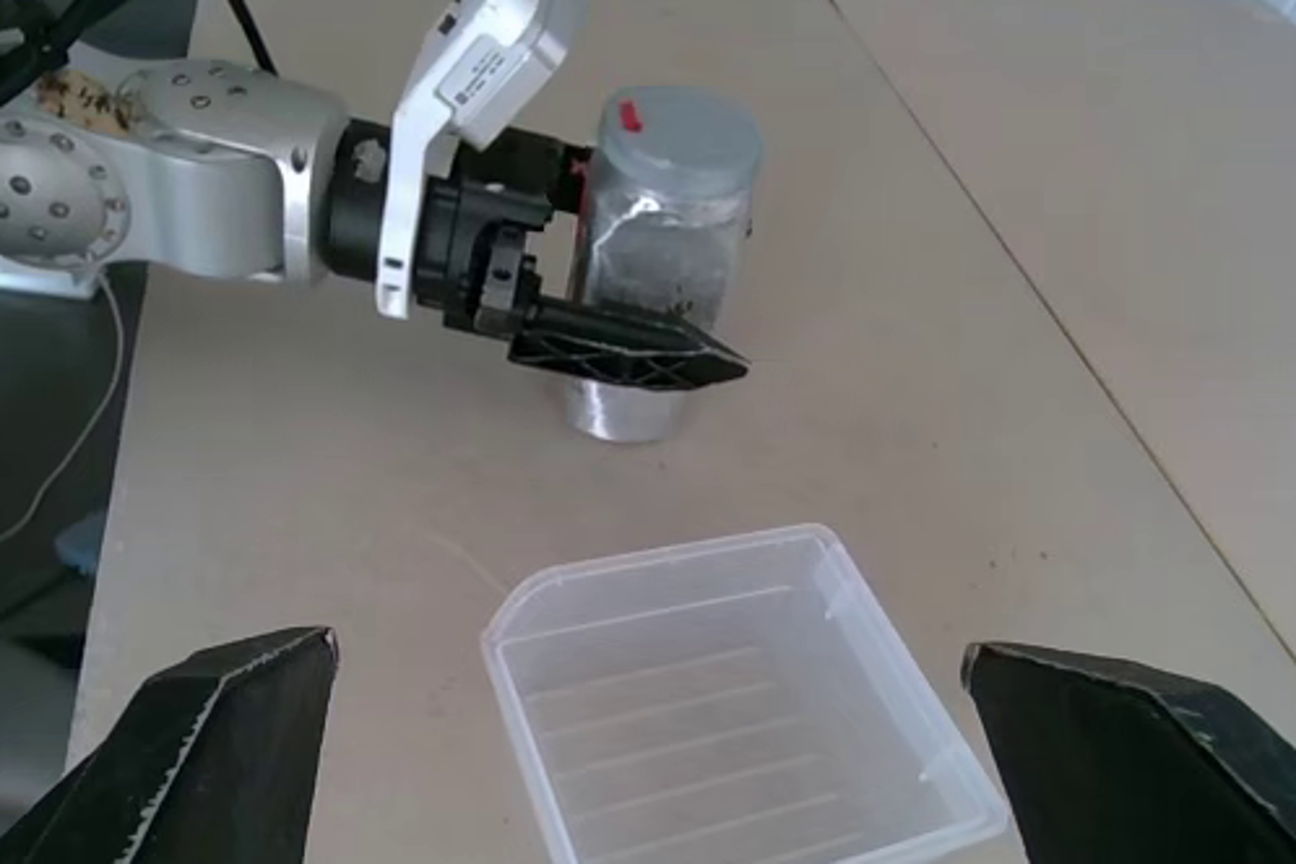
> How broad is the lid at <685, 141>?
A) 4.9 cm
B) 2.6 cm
A
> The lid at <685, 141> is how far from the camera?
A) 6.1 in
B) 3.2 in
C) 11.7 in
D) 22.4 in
C
